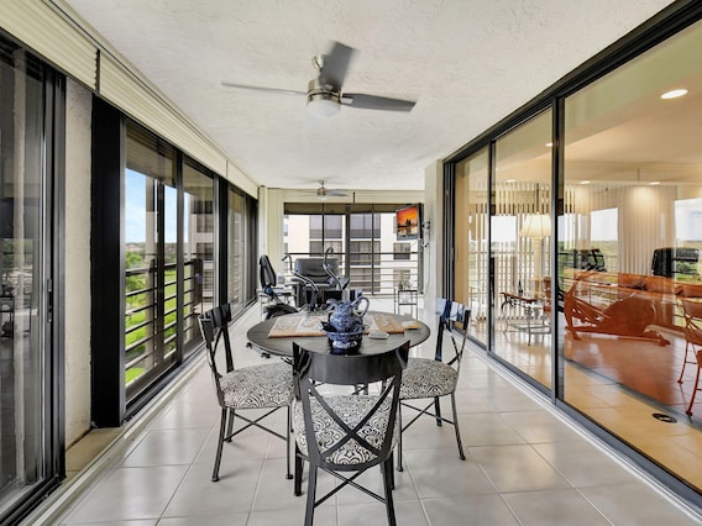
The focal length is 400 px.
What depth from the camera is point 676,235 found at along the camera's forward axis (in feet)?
6.85

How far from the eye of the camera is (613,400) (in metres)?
2.81

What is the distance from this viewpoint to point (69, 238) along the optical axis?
233cm

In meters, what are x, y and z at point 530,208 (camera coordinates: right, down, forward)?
(1.64, -0.50, 3.59)

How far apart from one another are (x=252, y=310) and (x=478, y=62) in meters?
5.88

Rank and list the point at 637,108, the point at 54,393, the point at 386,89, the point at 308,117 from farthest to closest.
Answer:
1. the point at 308,117
2. the point at 386,89
3. the point at 637,108
4. the point at 54,393

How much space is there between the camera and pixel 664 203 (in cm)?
222

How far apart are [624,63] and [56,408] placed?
3.72 metres

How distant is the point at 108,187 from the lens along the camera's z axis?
257cm

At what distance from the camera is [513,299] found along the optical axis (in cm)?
408

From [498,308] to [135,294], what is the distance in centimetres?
346

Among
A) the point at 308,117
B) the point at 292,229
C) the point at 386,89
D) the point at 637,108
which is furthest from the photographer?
the point at 292,229

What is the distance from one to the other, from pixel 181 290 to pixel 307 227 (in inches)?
217

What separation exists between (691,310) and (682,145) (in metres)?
0.90

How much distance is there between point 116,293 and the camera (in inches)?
102

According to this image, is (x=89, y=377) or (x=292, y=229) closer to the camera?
(x=89, y=377)

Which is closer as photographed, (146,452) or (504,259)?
(146,452)

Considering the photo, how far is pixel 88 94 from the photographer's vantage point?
2508mm

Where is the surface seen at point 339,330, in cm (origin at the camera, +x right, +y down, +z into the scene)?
(-6, 35, 207)

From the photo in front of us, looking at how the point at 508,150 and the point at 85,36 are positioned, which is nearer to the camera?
the point at 85,36

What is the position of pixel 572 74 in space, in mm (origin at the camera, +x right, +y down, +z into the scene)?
(1527, -1297, 2708)

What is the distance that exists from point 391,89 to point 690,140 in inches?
73.7

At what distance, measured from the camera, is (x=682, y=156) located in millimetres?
2108
